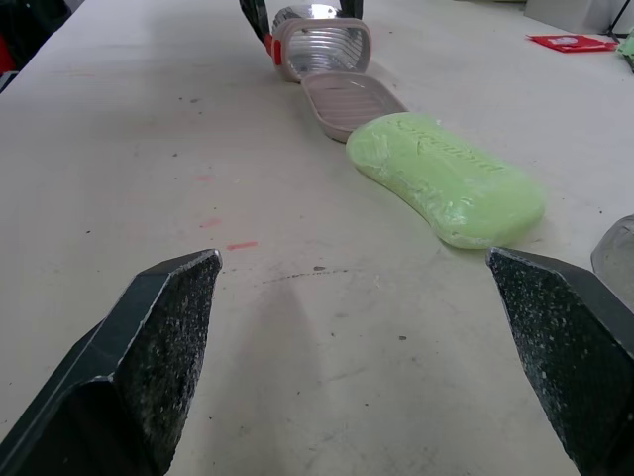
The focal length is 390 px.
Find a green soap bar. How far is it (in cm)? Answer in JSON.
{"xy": [478, 202], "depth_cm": 14.6}
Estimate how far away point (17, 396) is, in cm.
9.7
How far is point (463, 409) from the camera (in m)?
0.100
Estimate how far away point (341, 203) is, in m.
0.172
